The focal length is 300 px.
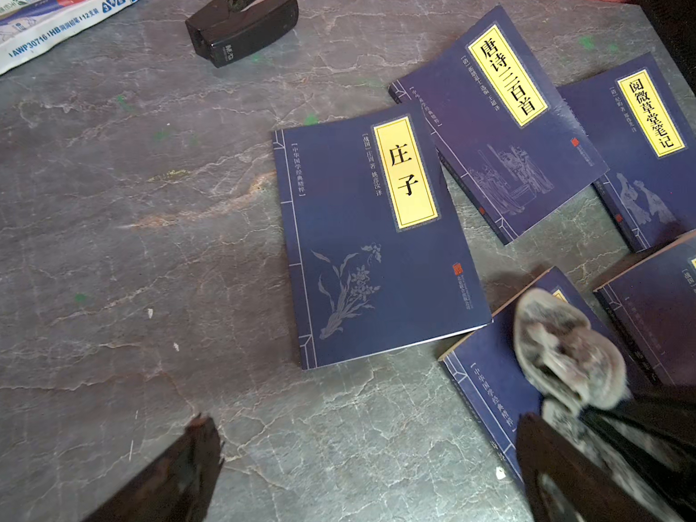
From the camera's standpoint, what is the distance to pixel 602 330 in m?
0.232

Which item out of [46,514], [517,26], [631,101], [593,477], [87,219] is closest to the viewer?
[593,477]

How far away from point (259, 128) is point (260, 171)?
0.043 meters

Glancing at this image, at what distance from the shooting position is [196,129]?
0.267 meters

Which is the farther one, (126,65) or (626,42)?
(626,42)

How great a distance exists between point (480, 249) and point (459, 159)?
0.082 meters

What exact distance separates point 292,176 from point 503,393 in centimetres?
22.1

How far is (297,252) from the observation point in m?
0.230

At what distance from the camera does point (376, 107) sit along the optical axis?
296 millimetres

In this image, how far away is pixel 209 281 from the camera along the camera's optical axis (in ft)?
0.744

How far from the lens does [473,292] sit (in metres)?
0.200

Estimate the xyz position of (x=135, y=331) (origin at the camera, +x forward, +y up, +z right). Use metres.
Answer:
(0.212, -0.044, -0.141)

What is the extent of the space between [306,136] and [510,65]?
0.696 feet

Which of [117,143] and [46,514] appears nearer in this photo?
[46,514]

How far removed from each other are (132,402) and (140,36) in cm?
30.1

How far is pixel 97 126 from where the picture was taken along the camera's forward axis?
0.850 ft

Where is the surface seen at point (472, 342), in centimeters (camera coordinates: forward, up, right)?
(21.6, -5.6, 9.2)

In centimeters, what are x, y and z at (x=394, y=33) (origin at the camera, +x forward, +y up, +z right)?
(33.3, 23.8, 5.3)

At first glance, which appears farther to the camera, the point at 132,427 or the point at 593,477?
the point at 132,427

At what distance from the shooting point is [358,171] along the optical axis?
0.818 ft

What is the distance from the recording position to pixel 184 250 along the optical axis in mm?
233

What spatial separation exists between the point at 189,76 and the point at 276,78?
77 millimetres

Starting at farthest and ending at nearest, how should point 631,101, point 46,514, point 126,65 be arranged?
1. point 631,101
2. point 126,65
3. point 46,514
